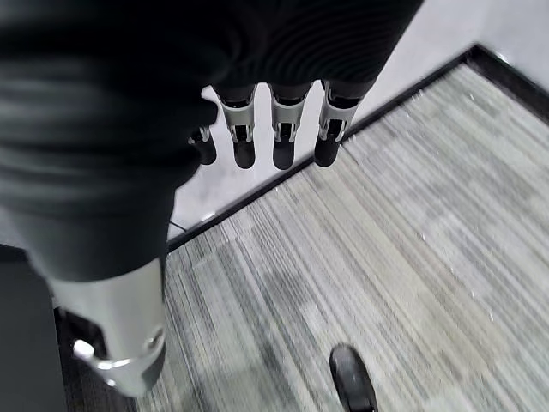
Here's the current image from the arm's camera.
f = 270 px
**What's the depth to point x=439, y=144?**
675 mm

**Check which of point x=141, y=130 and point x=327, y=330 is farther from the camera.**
point x=327, y=330

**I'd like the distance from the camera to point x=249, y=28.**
60 mm

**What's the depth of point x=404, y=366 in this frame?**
551 mm

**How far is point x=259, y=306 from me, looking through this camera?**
651 mm

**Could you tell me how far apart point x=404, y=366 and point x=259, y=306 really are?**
323 mm

